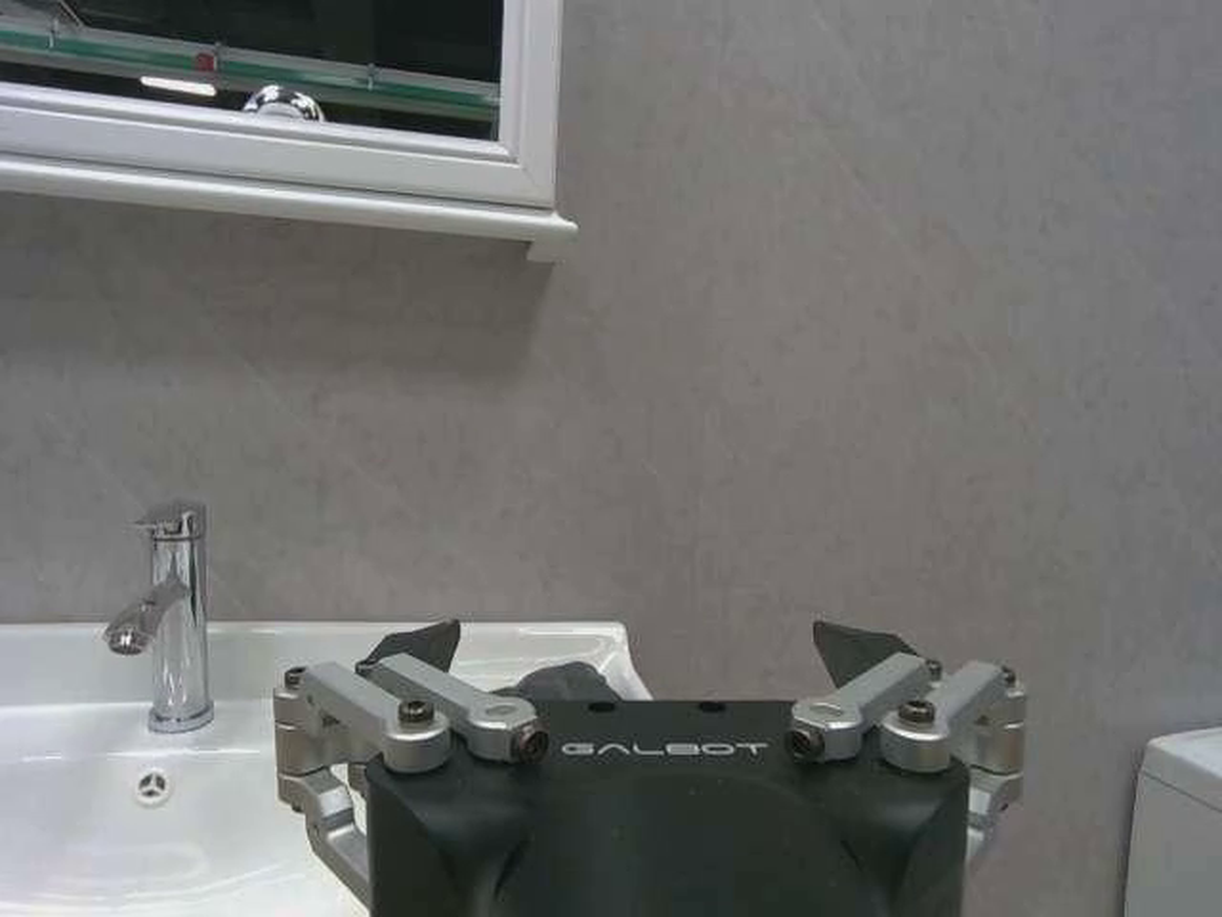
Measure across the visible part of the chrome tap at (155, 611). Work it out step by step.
Physical size ≈ 18.8 cm
Endpoints: (152, 510), (160, 731)
Size in pixels = √((160 − 152)² + (731 − 510)²) = 221 px
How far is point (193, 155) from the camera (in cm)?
55.7
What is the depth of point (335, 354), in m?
0.70
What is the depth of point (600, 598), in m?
0.77
